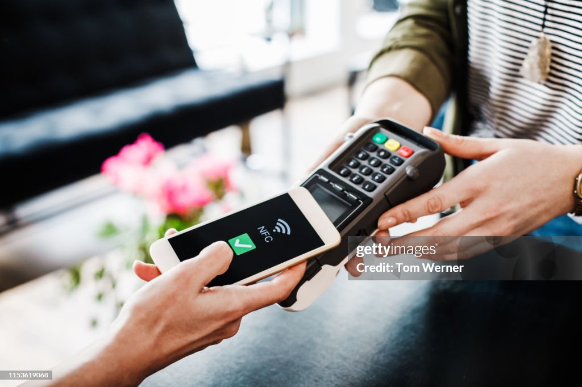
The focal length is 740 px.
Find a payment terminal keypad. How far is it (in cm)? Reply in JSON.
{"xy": [377, 160], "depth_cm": 56.9}
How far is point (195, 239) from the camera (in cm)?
51.9
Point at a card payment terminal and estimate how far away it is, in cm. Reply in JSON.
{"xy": [364, 192], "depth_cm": 54.5}
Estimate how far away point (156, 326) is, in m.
0.460
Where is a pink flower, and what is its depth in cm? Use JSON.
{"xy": [134, 165], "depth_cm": 90.6}
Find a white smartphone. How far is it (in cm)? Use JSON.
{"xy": [256, 238], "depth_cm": 52.5}
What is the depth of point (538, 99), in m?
0.621
